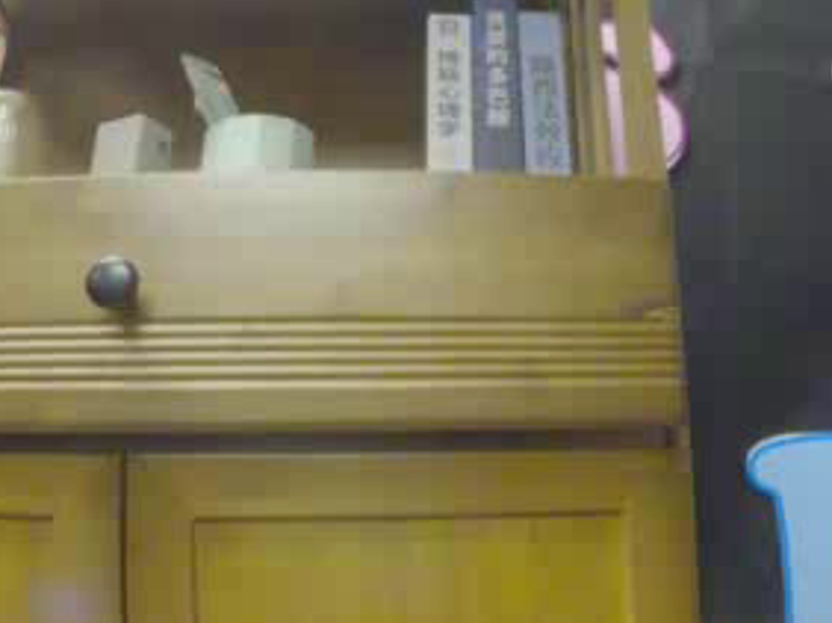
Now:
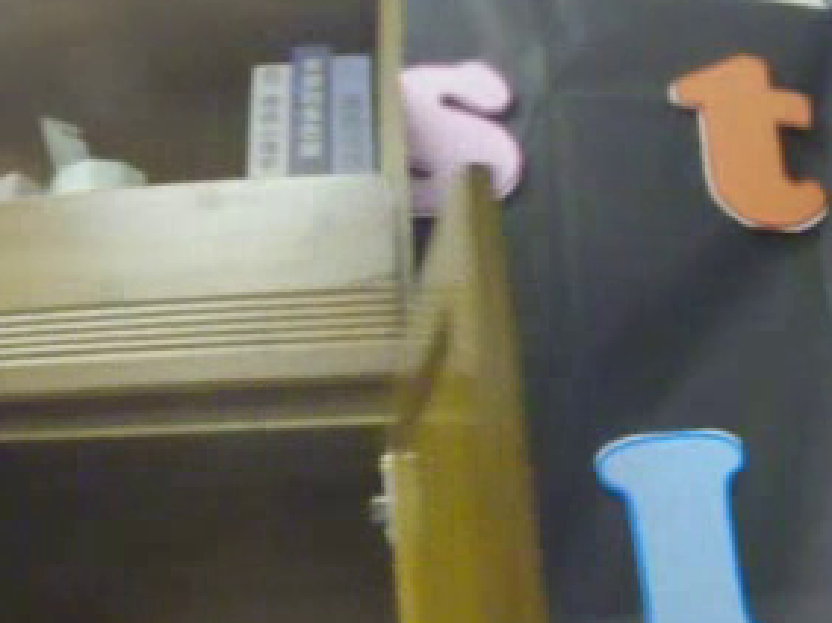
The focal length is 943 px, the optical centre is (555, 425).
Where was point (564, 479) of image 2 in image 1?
[717, 477]
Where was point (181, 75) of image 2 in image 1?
[338, 14]
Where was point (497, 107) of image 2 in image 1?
[661, 73]
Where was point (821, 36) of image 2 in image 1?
out of view
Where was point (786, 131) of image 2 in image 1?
out of view
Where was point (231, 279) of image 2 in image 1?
[487, 292]
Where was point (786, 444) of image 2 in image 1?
out of view
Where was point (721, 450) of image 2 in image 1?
out of view
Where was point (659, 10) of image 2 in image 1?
out of view
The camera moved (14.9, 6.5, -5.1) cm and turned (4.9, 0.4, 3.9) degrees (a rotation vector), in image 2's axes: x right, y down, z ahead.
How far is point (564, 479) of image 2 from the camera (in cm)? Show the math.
In image 1: (717, 477)
Lens distortion: small
With the camera's turn undone = (717, 477) rotated by (-4.9, -0.4, -3.9) degrees = (717, 547)
Shift in x = 717 - 564 = 153 px
Pixels from centre = 717 - 555 = 162 px
Depth = (focal length · move right - pixels from centre · move ahead) / shift = (943 · 14.9 - 162 · (-5.1)) / 153 = (14050.7 - (-826.2)) / 153 = 14876.9 / 153 = 97.2 cm
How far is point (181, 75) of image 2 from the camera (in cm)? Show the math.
In image 1: (338, 14)
Lens distortion: too large to triangulate
Depth ≈ 96.1 cm
